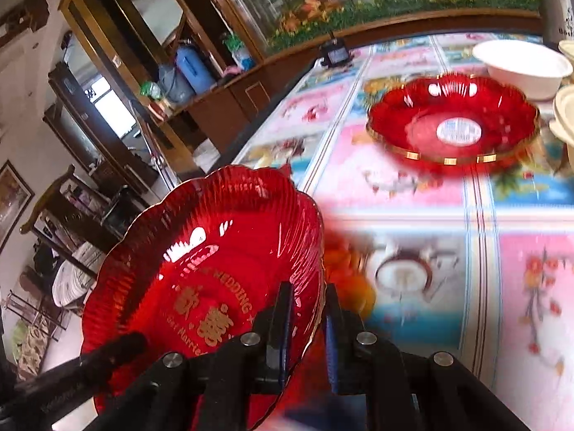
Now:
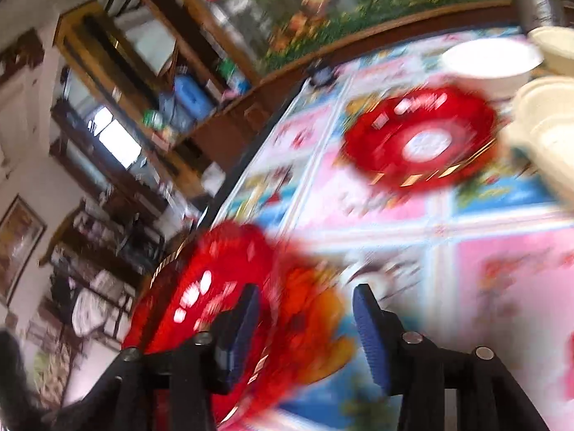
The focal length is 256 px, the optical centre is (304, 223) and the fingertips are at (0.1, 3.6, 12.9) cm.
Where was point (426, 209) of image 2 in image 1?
[462, 197]
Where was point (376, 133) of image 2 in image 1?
[404, 113]
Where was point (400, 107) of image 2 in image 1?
[433, 89]
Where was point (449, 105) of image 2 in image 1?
[485, 95]
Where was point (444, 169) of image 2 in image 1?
[481, 157]
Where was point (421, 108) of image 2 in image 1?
[455, 93]
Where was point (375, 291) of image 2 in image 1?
[411, 281]
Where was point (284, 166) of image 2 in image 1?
[295, 138]
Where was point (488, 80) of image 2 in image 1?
[523, 78]
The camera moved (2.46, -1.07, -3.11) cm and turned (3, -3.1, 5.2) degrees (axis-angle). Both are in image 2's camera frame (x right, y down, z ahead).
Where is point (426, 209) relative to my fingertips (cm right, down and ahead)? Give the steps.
Match in image 1: (462, 197)
Lens distortion: too large to triangulate
Depth by eye ≈ 17.9 cm
Right of the camera ≈ 9.3 cm
Down from the camera ≈ -1.0 cm
Offset = (right, down, depth) − fingertips = (9.3, -1.0, 17.9) − (0.1, 3.6, 12.9) = (9.2, -4.6, 5.0) cm
Would closing now pinch that exact spot? no
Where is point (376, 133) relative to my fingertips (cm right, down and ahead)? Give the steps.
Match in image 1: (404, 113)
Lens distortion: too large to triangulate
Depth by eye ≈ 26.4 cm
Right of the camera ≈ 8.0 cm
Down from the camera ≈ -10.0 cm
Offset = (right, down, depth) − fingertips = (8.0, -10.0, 26.4) − (0.1, 3.6, 12.9) = (7.9, -13.6, 13.5) cm
Would closing now pinch that exact spot? no
